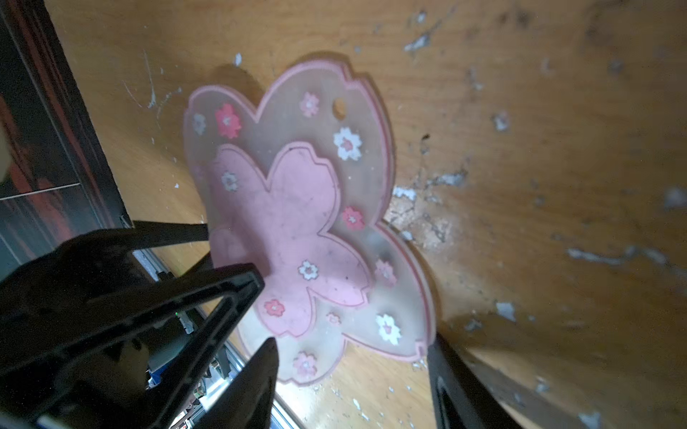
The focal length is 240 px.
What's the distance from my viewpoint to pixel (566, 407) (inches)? Depth: 2.8 in.
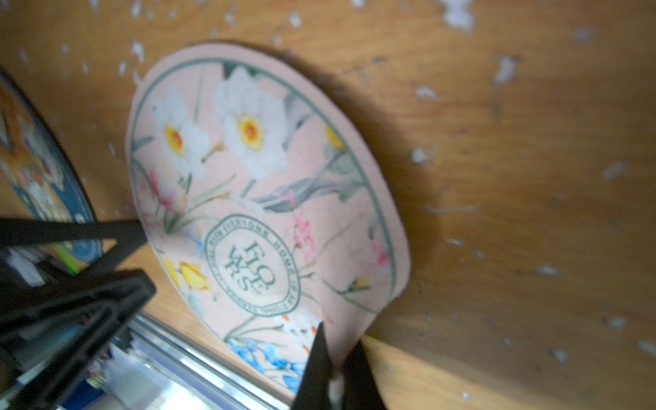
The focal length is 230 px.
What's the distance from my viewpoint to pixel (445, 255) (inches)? Depth: 2.7 in.
